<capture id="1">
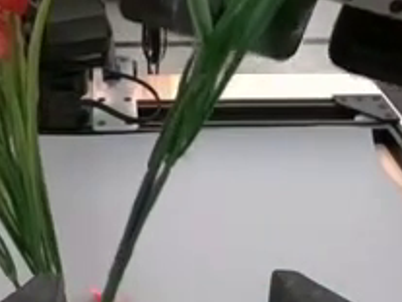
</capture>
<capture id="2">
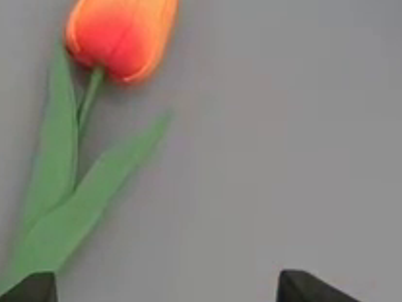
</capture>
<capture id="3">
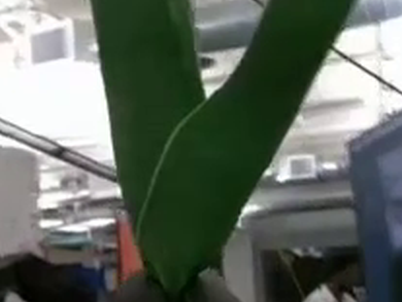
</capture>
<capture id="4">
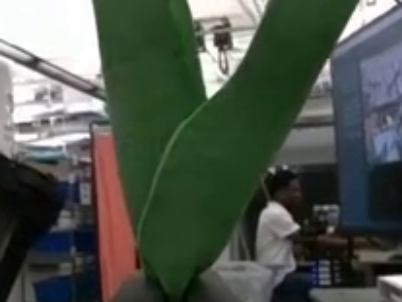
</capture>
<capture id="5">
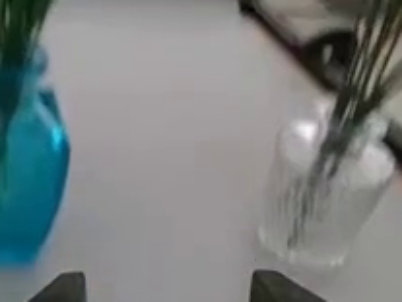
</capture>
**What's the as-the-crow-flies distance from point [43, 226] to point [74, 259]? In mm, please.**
~38 mm

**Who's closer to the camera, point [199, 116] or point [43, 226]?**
Point [43, 226]

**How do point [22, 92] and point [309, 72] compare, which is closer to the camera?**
Point [22, 92]

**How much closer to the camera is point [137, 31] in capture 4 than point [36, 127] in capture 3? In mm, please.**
4362 mm

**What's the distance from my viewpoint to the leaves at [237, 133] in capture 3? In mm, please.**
~108 mm

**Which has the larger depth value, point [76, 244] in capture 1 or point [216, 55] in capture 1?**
Point [76, 244] in capture 1

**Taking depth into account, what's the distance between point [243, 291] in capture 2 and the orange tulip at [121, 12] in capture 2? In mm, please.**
~107 mm

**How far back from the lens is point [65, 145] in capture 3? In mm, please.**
~4570 mm

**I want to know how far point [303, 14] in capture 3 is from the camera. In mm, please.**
~112 mm

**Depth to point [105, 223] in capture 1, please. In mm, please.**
~576 mm

